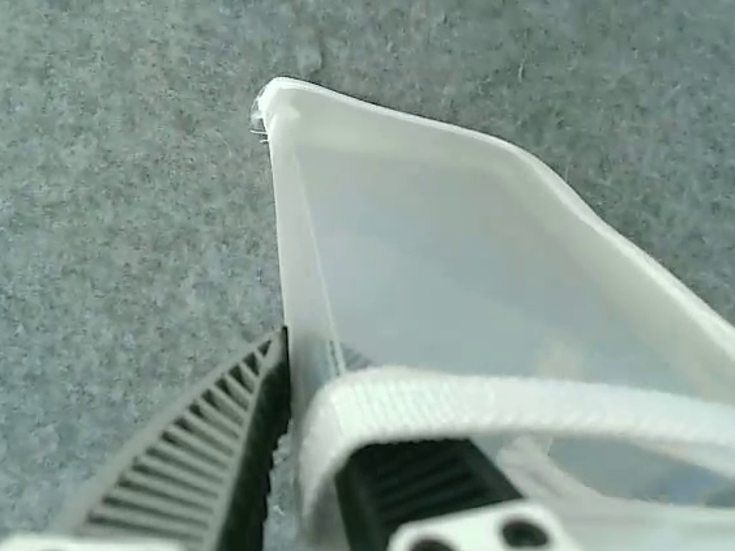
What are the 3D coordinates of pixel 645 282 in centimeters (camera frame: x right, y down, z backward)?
(13.4, 0.3, -28.8)

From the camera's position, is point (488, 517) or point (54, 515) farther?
point (54, 515)

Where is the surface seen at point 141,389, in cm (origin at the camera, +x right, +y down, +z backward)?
(-10.5, 5.3, -27.2)

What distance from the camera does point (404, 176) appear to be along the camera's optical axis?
0.912 feet

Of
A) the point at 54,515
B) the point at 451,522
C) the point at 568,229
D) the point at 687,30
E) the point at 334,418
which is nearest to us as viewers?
the point at 451,522

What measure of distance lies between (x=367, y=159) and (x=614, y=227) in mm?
141

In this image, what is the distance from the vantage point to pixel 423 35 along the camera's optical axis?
316 mm

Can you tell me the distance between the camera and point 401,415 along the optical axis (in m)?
0.10

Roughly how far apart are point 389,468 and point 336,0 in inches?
11.17

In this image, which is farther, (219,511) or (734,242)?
(734,242)

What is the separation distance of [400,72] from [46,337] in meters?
0.22

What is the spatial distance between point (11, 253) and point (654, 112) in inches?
13.52

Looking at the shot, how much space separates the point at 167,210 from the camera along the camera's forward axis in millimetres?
284

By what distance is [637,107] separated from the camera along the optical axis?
1.101 feet

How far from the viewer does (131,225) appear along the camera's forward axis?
0.922 feet

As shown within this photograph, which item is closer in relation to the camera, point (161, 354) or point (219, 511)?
point (219, 511)

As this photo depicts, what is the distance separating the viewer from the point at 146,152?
0.941 ft

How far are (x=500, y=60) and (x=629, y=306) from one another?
0.14m

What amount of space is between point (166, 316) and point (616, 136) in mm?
254

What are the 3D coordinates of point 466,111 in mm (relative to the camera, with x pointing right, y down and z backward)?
(52, -86, -310)

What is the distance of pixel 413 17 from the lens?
31.8 centimetres

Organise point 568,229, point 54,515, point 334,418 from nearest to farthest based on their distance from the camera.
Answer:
point 334,418 < point 54,515 < point 568,229

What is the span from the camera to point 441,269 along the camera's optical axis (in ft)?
0.88
